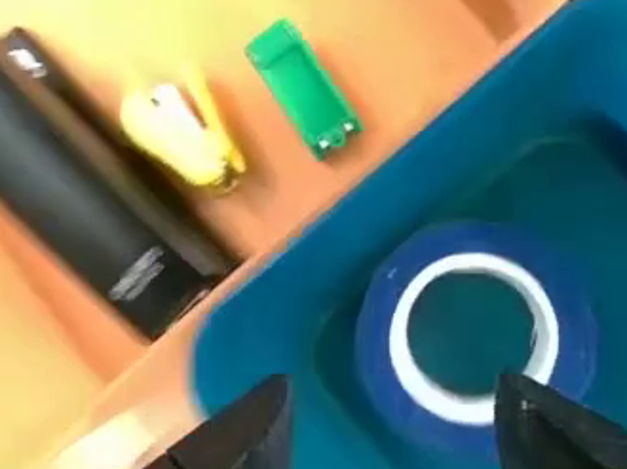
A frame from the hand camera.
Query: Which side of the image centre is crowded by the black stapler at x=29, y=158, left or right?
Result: left
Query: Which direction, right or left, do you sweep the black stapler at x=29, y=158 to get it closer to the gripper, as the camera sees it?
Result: right
